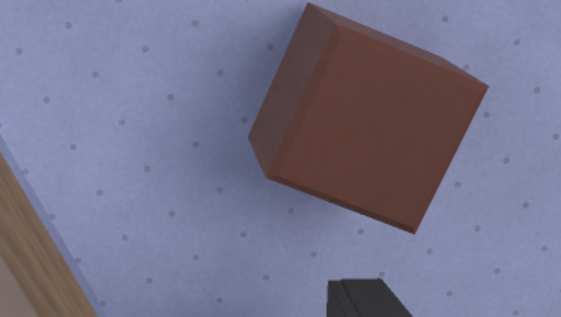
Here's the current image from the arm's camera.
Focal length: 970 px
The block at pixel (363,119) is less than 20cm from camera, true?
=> Yes.
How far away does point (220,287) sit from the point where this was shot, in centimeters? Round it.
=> 17cm from the camera.
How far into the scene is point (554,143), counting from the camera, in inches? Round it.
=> 7in.
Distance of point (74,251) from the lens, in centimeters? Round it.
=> Its depth is about 16cm.
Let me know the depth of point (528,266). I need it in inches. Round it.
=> It's about 7in away.
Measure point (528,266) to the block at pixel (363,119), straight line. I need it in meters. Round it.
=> roughly 0.05m
